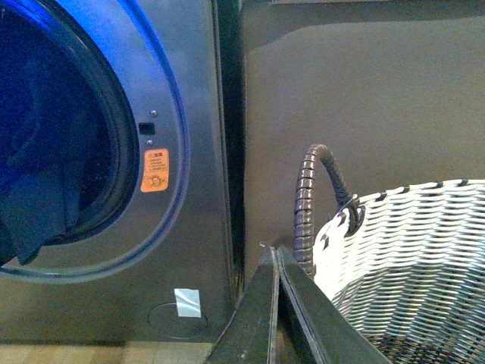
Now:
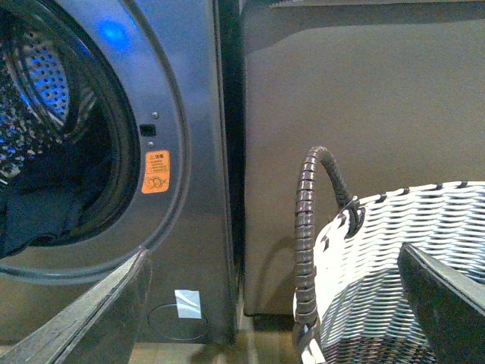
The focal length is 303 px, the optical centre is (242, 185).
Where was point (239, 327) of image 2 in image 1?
hidden
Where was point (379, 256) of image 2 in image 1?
[379, 255]
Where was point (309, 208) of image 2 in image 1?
[309, 206]
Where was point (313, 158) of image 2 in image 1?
[312, 155]
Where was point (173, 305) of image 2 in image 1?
[173, 304]
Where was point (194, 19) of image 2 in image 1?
[192, 17]
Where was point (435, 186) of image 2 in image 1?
[435, 184]
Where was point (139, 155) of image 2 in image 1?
[137, 153]
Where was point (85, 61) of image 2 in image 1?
[84, 59]
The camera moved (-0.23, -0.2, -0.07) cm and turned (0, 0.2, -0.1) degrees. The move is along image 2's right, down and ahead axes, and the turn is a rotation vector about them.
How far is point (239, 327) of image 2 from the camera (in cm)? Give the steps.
Match in image 1: hidden, so can't triangulate
Depth by eye: about 61.5 cm
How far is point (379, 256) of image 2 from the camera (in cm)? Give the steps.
Match in image 1: (379, 255)
Lens distortion: small
With the camera's turn undone = (379, 255) rotated by (0, -0.2, 0.1) degrees = (378, 255)
Parallax in x = 378 - 379 = -1 px, too small to triangulate
Depth by eye: about 35.9 cm
